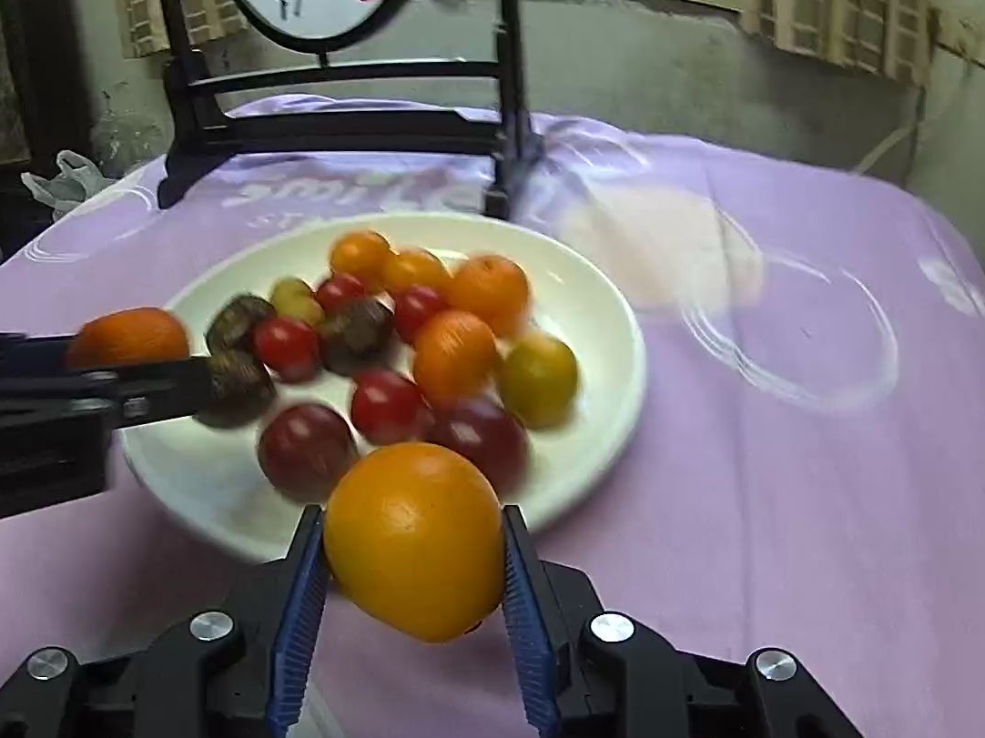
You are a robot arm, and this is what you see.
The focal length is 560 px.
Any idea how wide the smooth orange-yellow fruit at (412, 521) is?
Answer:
I'd put it at 3.5 centimeters.
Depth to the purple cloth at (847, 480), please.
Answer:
Looks like 20.0 centimeters.
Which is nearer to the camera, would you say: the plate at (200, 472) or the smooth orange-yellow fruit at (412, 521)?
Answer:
The smooth orange-yellow fruit is nearer.
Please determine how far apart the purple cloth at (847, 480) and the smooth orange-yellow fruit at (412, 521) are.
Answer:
I get 22.5 centimeters.
